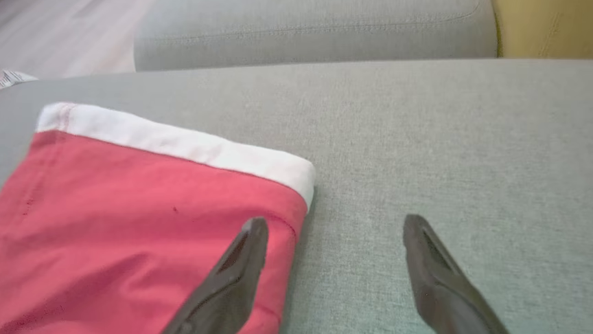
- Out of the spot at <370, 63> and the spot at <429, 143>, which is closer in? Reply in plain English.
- The spot at <429, 143> is closer.
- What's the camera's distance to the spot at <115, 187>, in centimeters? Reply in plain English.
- Roughly 18.2 cm from the viewpoint.
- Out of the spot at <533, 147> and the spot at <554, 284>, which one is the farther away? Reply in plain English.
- I'd go with the spot at <533, 147>.
